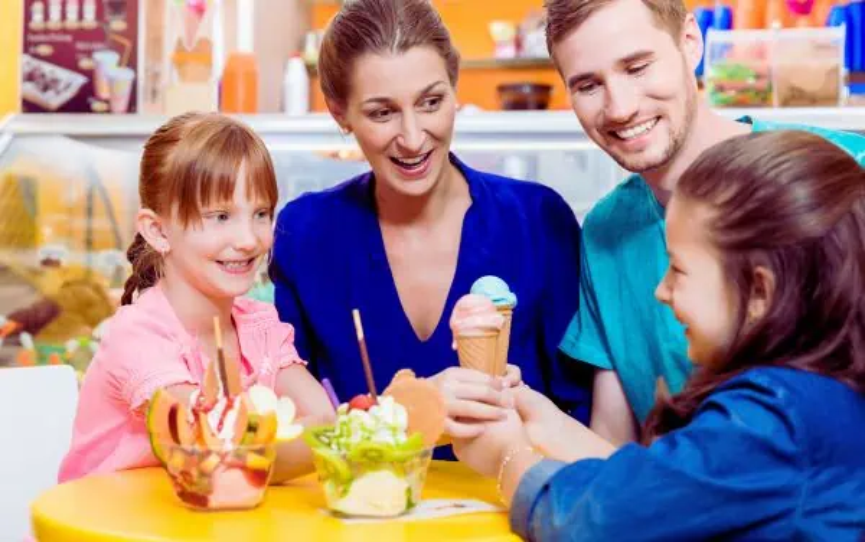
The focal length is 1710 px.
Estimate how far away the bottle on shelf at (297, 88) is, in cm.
338.8
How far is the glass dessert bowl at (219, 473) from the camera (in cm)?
159.7
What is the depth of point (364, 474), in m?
1.58
